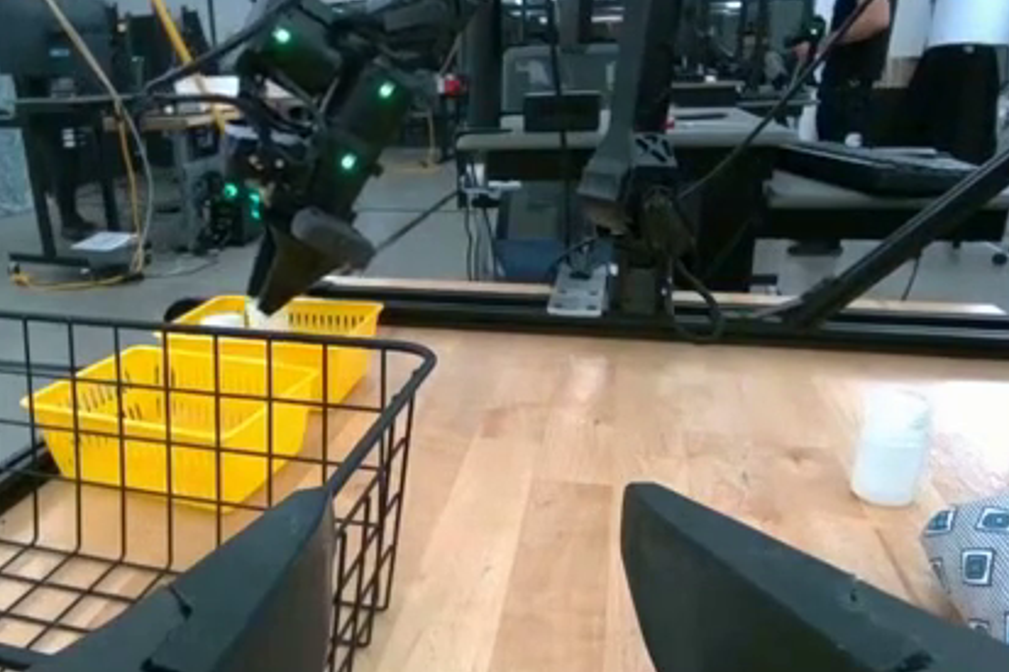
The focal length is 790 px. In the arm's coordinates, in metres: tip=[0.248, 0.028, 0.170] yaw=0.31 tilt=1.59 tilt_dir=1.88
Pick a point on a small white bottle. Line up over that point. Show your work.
Small white bottle: at (897, 421)
Spot straight below the gripper: below the picture
Error right in the picture: about 0.266 m
Error up in the picture: about 0.315 m
Picture right, in the arm's axes = (cos(yaw), sin(yaw)) = (cos(0.31), sin(0.31)) = (0.952, 0.305)
Picture up, in the arm's axes = (-sin(yaw), cos(yaw)) = (-0.305, 0.952)
Move = error right * picture right + error up * picture up = 0.266 * (0.952, 0.305) + 0.315 * (-0.305, 0.952) = (0.157, 0.381) m
Target = tip + move = (0.248, 0.028) + (0.157, 0.381) = (0.405, 0.409) m
Length of the move = sqrt(0.157^2 + 0.381^2) = 0.412 m
Lined up before the move (within 0.02 m)? 0.412 >= 0.02, so no
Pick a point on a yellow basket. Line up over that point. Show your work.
Yellow basket: at (142, 458)
Spot straight below the gripper: below the picture
Error right in the picture: about -0.172 m
Error up in the picture: about 0.333 m
Picture right, in the arm's axes = (cos(yaw), sin(yaw)) = (cos(0.31), sin(0.31)) = (0.952, 0.305)
Picture up, in the arm's axes = (-sin(yaw), cos(yaw)) = (-0.305, 0.952)
Move = error right * picture right + error up * picture up = -0.172 * (0.952, 0.305) + 0.333 * (-0.305, 0.952) = (-0.265, 0.265) m
Target = tip + move = (0.248, 0.028) + (-0.265, 0.265) = (-0.017, 0.293) m
Length of the move = sqrt((-0.265)^2 + 0.265^2) = 0.375 m
Lined up before the move (within 0.02 m)? 0.375 >= 0.02, so no
